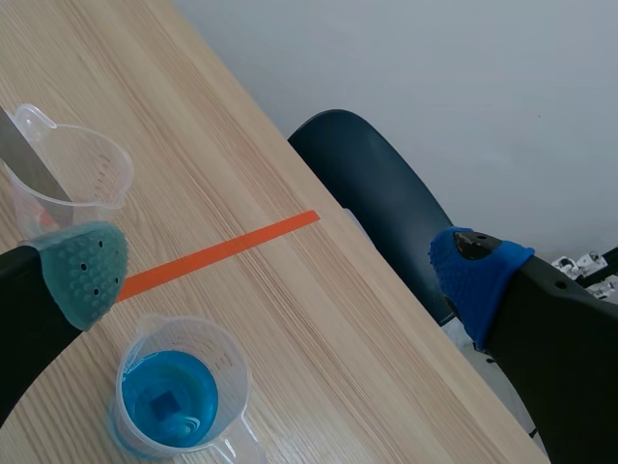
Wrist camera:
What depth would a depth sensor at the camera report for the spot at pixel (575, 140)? 121.0 cm
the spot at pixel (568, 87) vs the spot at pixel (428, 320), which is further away the spot at pixel (568, 87)
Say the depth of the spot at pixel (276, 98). 116.4 cm
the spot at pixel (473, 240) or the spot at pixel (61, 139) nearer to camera the spot at pixel (473, 240)
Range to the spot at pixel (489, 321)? 9.1 cm
